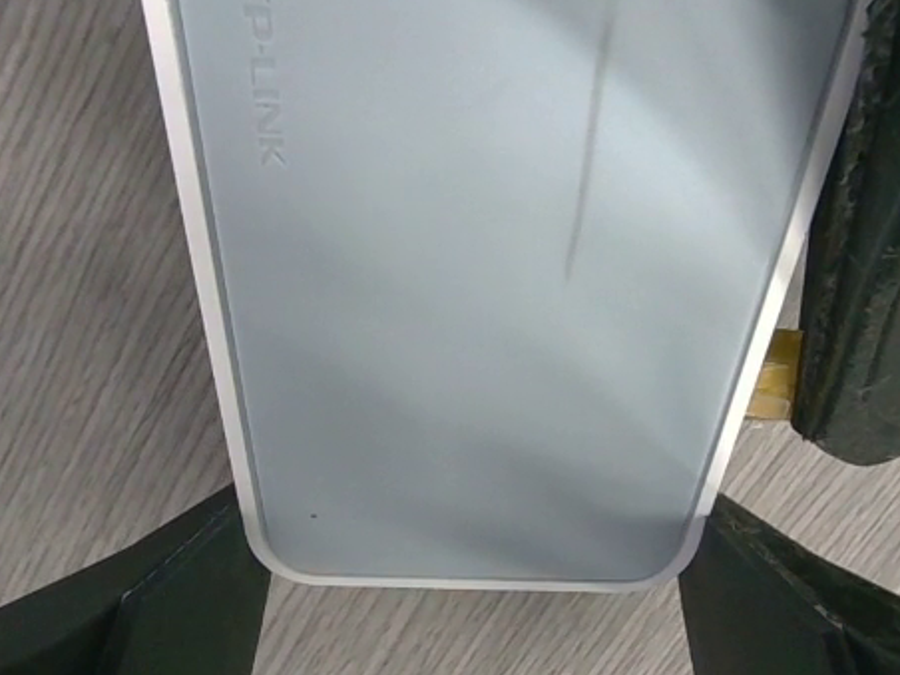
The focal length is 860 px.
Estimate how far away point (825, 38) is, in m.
0.084
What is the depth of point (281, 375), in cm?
11.0
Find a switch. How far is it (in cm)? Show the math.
Position in the image: (496, 251)
Endpoints: (190, 253), (799, 253)
Size in the image = 799 − 190 = 609 px
Physical size ≈ 7.0 cm
Depth = focal length × physical size ÷ size in the image = 860 × 7.0 ÷ 609 = 9.9 cm
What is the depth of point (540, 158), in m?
0.091
